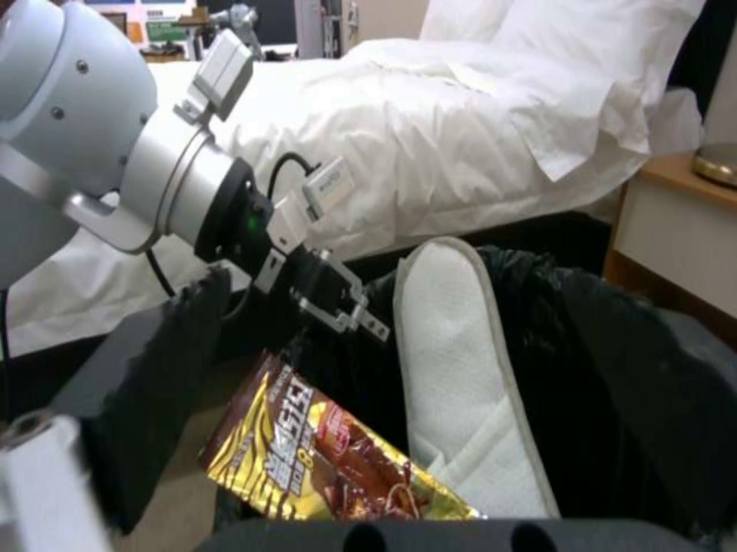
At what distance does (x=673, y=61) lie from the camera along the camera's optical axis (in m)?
0.940

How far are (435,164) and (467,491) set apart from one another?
568 millimetres

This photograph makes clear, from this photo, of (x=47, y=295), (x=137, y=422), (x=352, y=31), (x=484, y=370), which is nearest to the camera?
(x=137, y=422)

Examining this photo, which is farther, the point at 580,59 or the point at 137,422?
the point at 580,59

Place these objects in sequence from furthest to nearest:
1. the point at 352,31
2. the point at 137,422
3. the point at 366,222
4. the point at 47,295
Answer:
1. the point at 352,31
2. the point at 366,222
3. the point at 47,295
4. the point at 137,422

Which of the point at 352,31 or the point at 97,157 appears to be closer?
the point at 97,157

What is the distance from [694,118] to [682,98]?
2.25 inches

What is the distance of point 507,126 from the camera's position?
794 millimetres

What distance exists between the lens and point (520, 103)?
79.5 cm

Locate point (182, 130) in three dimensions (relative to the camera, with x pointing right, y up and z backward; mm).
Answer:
(-168, 98, -334)

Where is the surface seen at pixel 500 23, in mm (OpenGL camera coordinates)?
(496, 711, -1385)

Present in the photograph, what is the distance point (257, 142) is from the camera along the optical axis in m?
0.655

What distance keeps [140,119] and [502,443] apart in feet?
1.169

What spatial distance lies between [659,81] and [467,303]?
974 mm

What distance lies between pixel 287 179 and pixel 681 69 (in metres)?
1.087

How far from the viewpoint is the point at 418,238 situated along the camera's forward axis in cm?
79.4

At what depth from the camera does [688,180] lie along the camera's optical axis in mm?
751

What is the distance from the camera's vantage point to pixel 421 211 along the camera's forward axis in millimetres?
764

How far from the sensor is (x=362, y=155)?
2.332ft

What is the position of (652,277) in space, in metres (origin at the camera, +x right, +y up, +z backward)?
(0.729, -0.005, -0.945)

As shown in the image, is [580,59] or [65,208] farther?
[580,59]

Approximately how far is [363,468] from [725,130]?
1.271 m

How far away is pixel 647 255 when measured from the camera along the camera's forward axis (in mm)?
836
